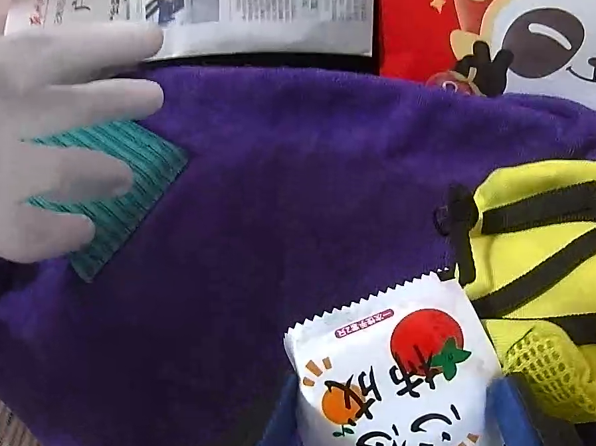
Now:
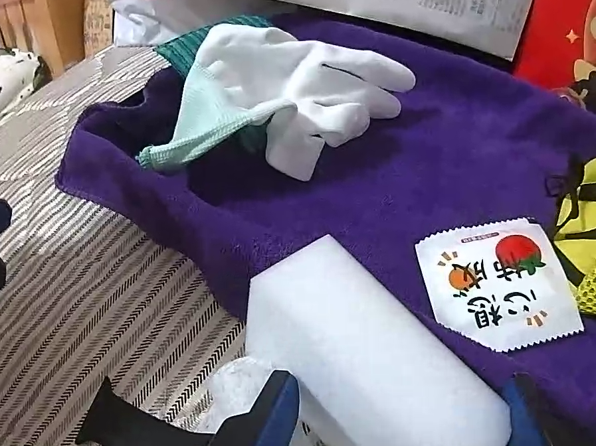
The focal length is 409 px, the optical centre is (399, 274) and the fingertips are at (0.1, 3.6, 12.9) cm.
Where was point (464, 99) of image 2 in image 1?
[324, 122]
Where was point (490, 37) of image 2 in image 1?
[335, 34]
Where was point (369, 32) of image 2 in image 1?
[197, 70]
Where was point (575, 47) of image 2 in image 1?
[446, 16]
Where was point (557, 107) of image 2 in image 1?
[440, 102]
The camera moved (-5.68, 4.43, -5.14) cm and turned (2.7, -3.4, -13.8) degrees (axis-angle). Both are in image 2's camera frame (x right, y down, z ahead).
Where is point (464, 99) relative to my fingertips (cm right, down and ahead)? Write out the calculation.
Match in image 1: (324, 122)
Lens distortion: too large to triangulate
Estimated depth ≈ 26.5 cm
Right of the camera ≈ 4.6 cm
Down from the camera ≈ -12.3 cm
Offset = (right, down, depth) − fingertips = (4.6, -12.3, 26.5) − (0.1, 3.6, 12.9) = (4.5, -15.9, 13.6) cm
Between the fingers? no
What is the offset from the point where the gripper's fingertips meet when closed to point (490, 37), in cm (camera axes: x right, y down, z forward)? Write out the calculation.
Match in image 1: (335, 34)
Lens distortion: too large to triangulate
Estimated depth ≈ 25.2 cm
Right of the camera ≈ 6.5 cm
Down from the camera ≈ -17.0 cm
Offset = (right, down, depth) − fingertips = (6.5, -17.0, 25.2) − (0.1, 3.6, 12.9) = (6.4, -20.6, 12.3) cm
Between the fingers? no
